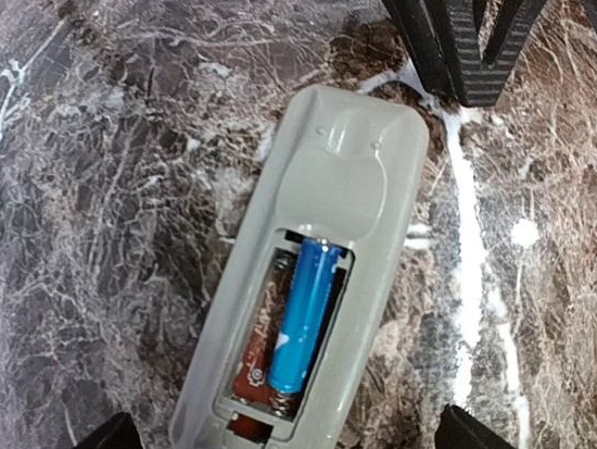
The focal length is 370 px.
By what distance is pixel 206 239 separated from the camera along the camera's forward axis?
0.13m

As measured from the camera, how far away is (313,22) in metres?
0.15

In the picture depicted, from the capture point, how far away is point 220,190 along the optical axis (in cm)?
13.4

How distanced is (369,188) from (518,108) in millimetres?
84

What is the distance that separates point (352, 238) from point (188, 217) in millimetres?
63

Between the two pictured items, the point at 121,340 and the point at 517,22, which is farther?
the point at 121,340

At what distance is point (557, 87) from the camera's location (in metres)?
0.13

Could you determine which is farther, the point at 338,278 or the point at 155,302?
the point at 155,302

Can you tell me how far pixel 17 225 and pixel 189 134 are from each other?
9.5cm

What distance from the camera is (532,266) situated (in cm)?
11.5

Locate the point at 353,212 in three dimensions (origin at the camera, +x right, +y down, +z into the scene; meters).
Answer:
(0.016, -0.003, 0.105)

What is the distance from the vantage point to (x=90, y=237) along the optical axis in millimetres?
134

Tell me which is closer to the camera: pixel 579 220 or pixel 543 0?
pixel 543 0

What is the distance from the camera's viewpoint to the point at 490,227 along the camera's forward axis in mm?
121

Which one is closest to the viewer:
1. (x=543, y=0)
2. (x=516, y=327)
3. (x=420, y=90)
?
(x=543, y=0)

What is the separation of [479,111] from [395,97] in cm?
3.5

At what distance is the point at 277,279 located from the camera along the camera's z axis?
0.11 m

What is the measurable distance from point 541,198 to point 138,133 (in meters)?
0.16

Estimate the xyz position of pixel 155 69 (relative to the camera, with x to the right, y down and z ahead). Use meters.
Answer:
(-0.065, -0.072, 0.154)

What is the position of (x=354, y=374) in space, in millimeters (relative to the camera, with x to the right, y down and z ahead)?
(15, 40, 94)

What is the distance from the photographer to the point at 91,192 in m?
0.14

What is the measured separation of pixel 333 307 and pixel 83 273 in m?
0.10

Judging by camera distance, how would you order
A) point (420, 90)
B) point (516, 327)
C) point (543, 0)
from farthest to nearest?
point (420, 90), point (516, 327), point (543, 0)
